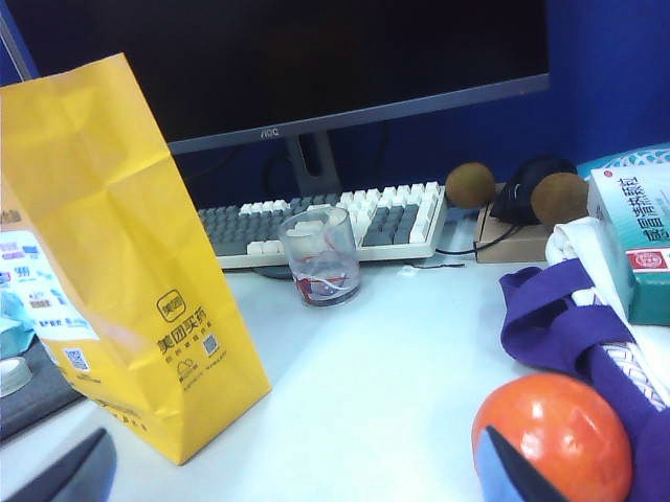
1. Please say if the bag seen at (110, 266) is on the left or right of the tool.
left
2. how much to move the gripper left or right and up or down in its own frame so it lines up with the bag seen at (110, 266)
left 14.5 centimetres; down 9.0 centimetres
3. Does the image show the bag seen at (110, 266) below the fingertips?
no
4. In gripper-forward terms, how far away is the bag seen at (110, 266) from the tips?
19.4 centimetres
